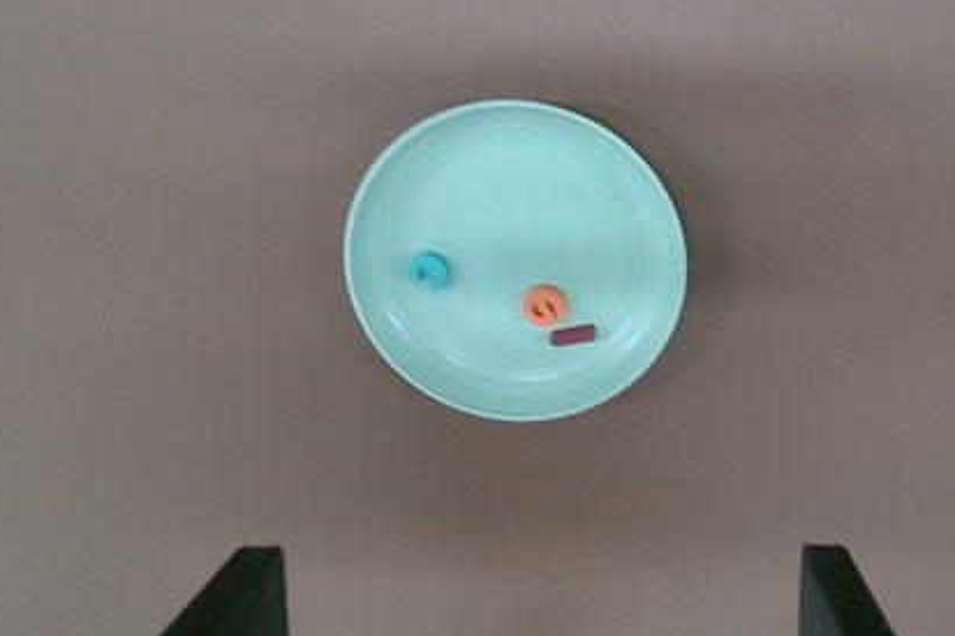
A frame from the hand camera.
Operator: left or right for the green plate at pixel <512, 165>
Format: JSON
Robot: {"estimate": "left"}
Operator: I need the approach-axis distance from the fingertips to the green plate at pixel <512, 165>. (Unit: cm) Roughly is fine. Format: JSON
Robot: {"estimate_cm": 36}
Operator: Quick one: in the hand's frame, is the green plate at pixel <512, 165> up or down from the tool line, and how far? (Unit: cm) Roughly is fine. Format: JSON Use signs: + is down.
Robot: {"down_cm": -7}
